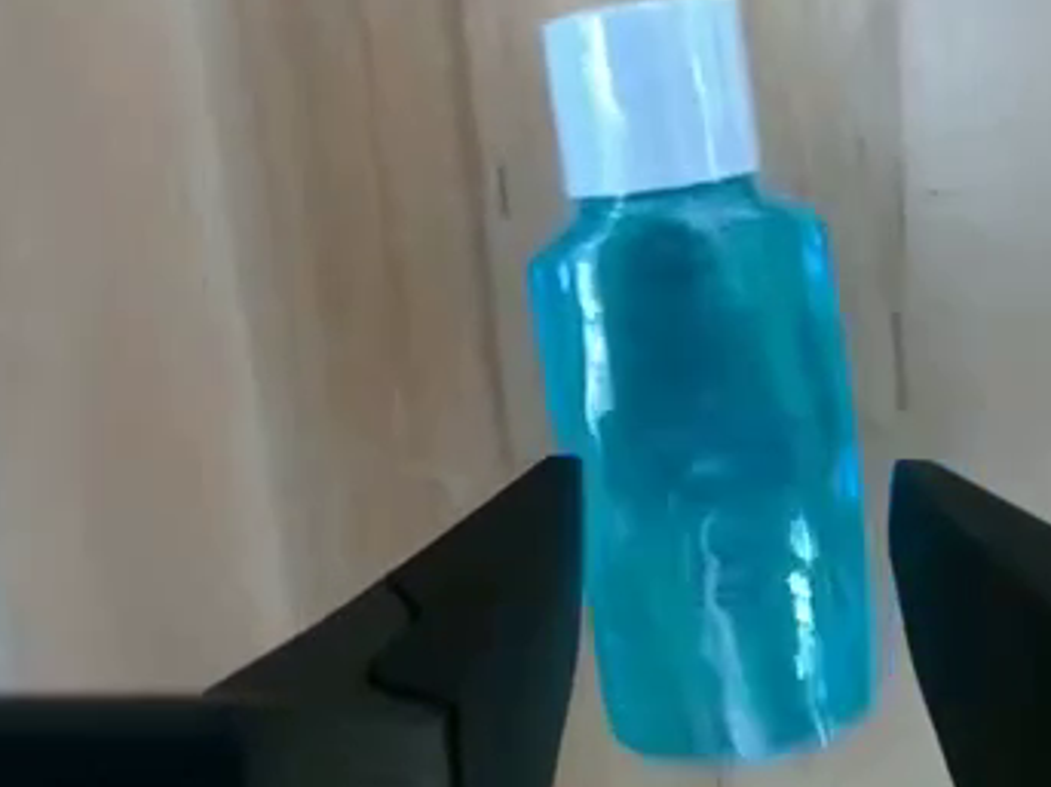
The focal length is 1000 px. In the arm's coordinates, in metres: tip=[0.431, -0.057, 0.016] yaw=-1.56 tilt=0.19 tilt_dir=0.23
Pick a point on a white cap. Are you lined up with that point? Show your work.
White cap: at (654, 99)
Spot straight below the gripper: (736, 480)
Gap right in the picture: about -0.011 m
Gap up in the picture: about 0.043 m
Picture right, in the arm's axes = (cos(yaw), sin(yaw)) = (cos(-1.56), sin(-1.56)) = (0.011, -1.000)
Picture up, in the arm's axes = (-sin(yaw), cos(yaw)) = (1.000, 0.011)
Move = gap right * picture right + gap up * picture up = -0.011 * (0.011, -1.000) + 0.043 * (1.000, 0.011) = (0.043, 0.011) m
Target = tip + move = (0.431, -0.057) + (0.043, 0.011) = (0.474, -0.046) m
Length of the move = sqrt(0.043^2 + 0.011^2) = 0.044 m
Lined up (within 0.02 m)? 0.044 >= 0.02, so no
